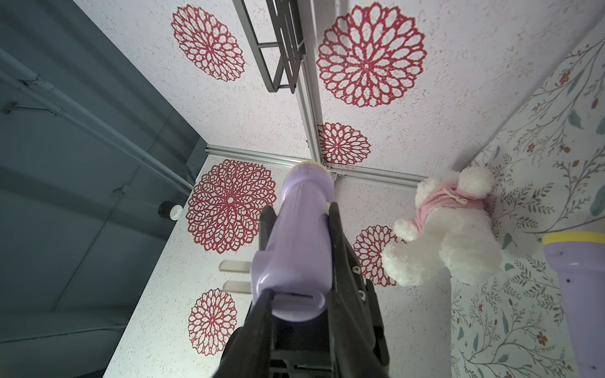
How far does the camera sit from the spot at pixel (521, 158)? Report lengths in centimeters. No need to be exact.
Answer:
~35 cm
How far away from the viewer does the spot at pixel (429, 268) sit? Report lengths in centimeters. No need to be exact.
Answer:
~37 cm
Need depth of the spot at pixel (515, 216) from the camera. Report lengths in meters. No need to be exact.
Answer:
~0.34 m
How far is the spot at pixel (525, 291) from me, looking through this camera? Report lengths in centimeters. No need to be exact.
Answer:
~30 cm
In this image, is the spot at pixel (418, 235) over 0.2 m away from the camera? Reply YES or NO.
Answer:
YES
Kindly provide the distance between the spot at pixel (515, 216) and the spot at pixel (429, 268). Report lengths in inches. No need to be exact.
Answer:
~6 in
